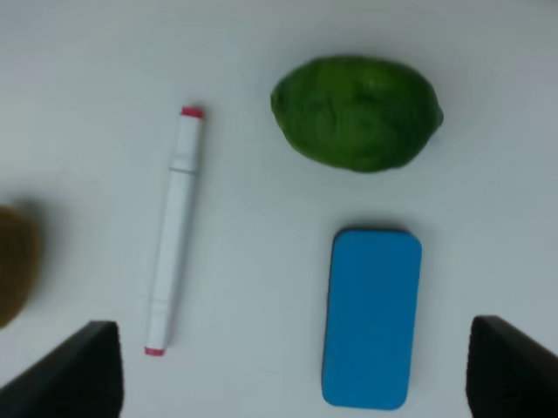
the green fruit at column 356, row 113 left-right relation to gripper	right
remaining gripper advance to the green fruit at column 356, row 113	5.9 inches
